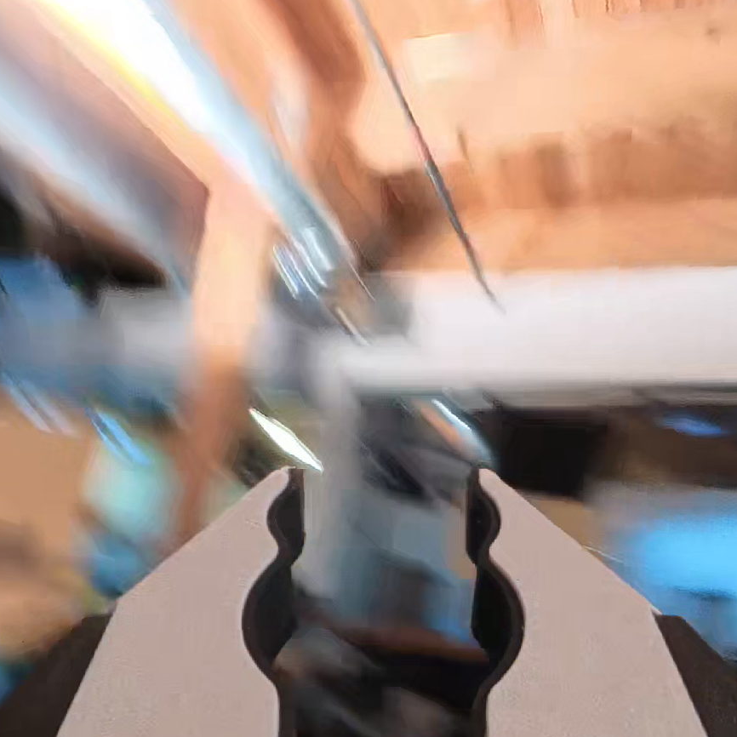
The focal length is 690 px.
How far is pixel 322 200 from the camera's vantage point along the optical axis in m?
3.447

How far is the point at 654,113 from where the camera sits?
3098 millimetres

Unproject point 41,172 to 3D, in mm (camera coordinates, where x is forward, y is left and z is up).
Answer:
(2855, 1210, 663)

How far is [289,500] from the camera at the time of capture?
0.120 meters

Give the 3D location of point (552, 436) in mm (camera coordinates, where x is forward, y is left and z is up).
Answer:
(1579, -430, -175)

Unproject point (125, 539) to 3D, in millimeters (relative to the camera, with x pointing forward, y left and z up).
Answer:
(4225, 1523, -1120)

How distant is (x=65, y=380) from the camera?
4.184m

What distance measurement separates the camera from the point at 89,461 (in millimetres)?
674

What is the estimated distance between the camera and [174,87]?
2763mm

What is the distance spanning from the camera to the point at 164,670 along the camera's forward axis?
79mm

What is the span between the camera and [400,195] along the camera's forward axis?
15.127ft

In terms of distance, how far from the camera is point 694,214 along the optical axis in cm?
408.8
